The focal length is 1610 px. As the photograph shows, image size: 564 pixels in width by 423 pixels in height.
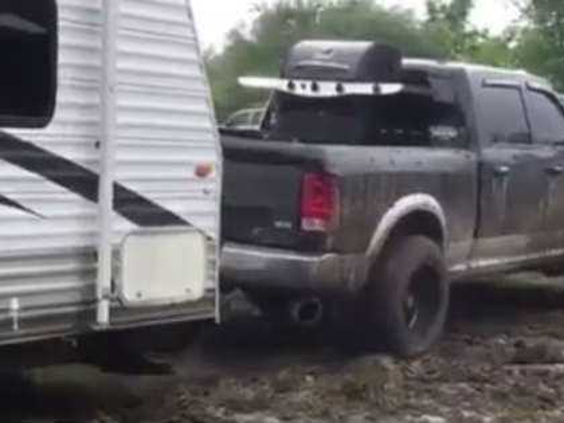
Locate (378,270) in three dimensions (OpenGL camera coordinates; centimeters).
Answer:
(58, -36, -976)

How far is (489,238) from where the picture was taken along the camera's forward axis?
10.9m

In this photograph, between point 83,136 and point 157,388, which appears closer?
point 83,136

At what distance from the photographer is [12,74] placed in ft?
22.5

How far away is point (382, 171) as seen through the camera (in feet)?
31.5

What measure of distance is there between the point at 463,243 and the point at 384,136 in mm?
1035

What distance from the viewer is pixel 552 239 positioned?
11.8 meters

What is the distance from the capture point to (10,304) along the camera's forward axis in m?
6.76

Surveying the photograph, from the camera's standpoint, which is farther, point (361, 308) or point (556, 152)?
point (556, 152)

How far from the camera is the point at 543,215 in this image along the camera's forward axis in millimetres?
11602

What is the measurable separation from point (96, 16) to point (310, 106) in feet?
14.1

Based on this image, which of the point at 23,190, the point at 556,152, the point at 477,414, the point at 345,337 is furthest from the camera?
the point at 556,152

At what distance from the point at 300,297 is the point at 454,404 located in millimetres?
1471

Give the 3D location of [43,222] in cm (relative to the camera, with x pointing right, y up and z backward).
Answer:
(-102, -5, -691)

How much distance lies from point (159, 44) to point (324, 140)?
387cm

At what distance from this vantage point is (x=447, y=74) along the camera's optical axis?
10.9m

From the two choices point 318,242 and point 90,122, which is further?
point 318,242

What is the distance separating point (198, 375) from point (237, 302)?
196 centimetres

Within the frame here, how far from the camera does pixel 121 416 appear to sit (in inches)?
315

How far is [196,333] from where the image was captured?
811cm

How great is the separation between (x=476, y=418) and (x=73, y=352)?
210 centimetres

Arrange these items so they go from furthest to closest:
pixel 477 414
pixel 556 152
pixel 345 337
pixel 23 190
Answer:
pixel 556 152 > pixel 345 337 > pixel 477 414 > pixel 23 190

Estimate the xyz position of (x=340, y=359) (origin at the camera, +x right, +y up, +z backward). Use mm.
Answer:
(360, -910, -9896)
